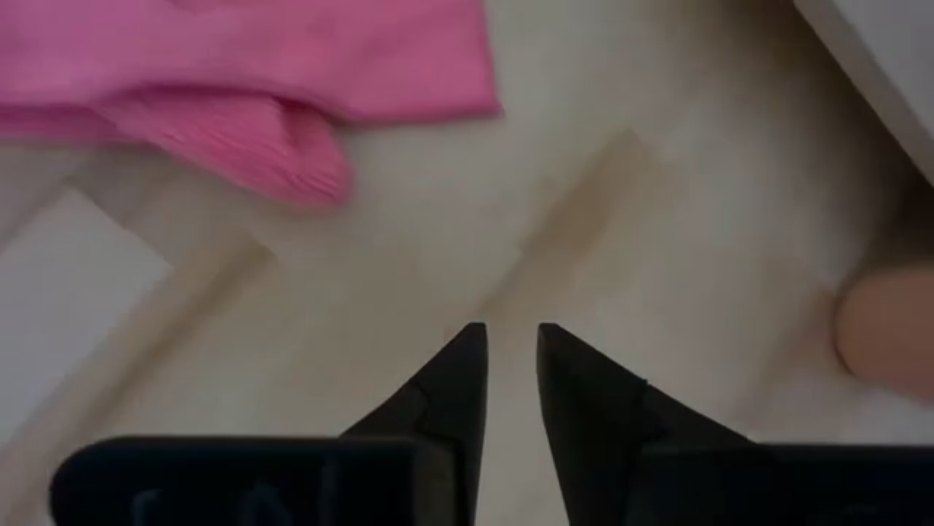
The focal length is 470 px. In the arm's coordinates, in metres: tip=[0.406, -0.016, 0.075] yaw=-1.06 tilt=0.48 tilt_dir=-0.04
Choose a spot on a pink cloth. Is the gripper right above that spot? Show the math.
Pink cloth: pixel (219, 79)
Spot straight below the gripper: (444, 326)
Error right in the picture ≈ -0.074 m
Error up in the picture ≈ 0.073 m
Picture right, in the arm's axes = (cos(yaw), sin(yaw)) = (cos(-1.06), sin(-1.06)) = (0.489, -0.872)
Picture up, in the arm's axes = (-sin(yaw), cos(yaw)) = (0.872, 0.489)
Move = error right × picture right + error up × picture up = -0.074 × (0.489, -0.872) + 0.073 × (0.872, 0.489) = (0.027, 0.100) m
New position = tip + move = (0.406, -0.016) + (0.027, 0.100) = (0.433, 0.084) m
Distance to move = √(0.027² + 0.100²) = 0.104 m
Lined up (within 0.02 m)? 0.104 ≥ 0.02, so no
